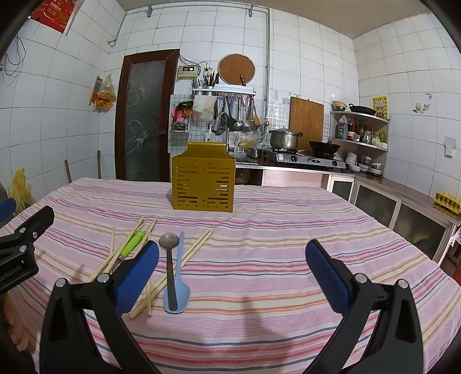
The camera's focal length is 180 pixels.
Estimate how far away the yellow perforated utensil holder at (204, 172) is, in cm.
43.3
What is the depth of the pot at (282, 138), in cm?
147.2
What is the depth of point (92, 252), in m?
0.215
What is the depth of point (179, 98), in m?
1.524
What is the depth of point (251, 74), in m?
1.509
